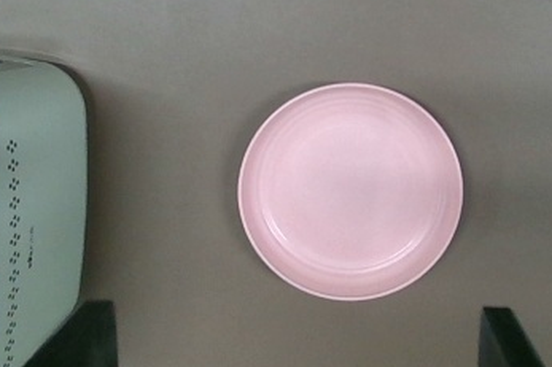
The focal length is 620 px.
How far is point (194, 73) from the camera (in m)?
0.554
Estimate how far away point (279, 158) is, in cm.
56.3
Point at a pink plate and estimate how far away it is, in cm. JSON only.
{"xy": [350, 191], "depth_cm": 56.8}
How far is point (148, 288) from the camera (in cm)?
58.1
